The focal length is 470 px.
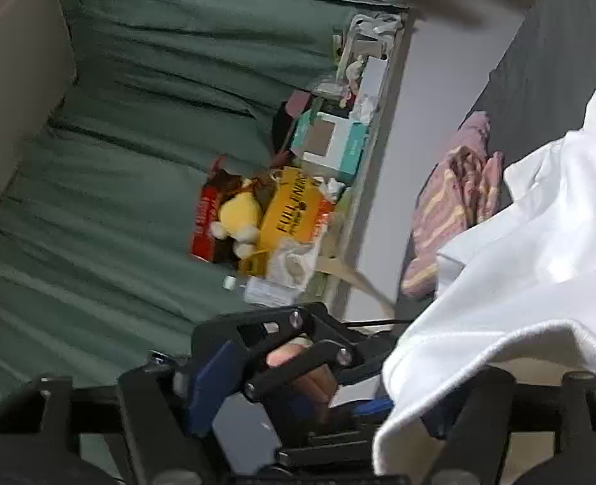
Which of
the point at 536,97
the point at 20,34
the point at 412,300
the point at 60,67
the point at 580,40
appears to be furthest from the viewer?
the point at 60,67

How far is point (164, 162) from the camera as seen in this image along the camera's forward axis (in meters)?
1.770

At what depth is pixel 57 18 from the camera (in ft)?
5.447

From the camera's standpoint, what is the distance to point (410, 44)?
1.393m

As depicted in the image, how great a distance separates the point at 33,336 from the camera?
4.876 feet

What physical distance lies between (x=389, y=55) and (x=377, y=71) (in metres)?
0.066

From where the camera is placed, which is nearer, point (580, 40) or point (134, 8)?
point (580, 40)

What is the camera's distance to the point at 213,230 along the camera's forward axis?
1.511 metres

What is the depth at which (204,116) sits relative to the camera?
1.923 m

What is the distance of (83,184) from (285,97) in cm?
87.6

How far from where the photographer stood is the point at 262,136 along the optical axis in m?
1.926

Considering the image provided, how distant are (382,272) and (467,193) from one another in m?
0.465

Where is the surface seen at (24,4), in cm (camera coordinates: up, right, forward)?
(90.7, -106.5, 143.7)

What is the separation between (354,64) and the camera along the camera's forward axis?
4.766ft

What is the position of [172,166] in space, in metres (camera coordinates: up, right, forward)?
(0.289, -0.485, 1.766)

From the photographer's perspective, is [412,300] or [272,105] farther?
[272,105]

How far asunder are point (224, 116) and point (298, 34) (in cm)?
54.6
